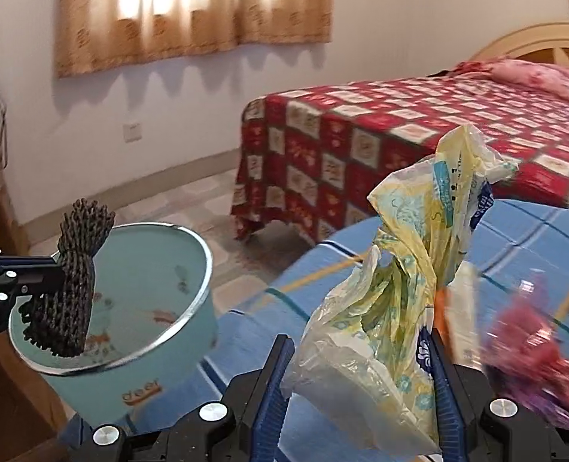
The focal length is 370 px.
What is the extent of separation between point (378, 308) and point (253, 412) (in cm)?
4.9

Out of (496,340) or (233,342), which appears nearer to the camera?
(496,340)

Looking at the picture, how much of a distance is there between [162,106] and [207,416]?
188.3cm

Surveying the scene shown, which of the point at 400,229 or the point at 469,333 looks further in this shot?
the point at 469,333

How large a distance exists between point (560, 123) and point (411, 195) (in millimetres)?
1304

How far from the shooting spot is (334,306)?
0.106 m

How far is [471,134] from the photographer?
5.15 inches

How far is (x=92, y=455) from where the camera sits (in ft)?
0.194

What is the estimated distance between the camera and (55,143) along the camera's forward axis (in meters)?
1.444

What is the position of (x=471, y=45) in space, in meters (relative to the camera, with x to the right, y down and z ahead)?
(1.317, -1.411, 2.235)

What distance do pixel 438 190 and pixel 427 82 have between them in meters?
1.529

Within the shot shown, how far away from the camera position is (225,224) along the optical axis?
1.599 meters

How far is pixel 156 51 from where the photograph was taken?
1.494 meters

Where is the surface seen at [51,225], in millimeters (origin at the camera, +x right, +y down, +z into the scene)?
(-1166, -42, 1562)

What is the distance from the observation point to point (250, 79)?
1976 mm

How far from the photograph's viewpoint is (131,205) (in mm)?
1785

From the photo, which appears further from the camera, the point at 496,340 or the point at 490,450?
the point at 496,340

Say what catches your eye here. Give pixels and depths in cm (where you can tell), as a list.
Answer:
- crumpled yellow-and-white plastic bag [394, 300]: 10.6 cm
- rope [71, 282]
- bin [161, 312]: 46.2 cm
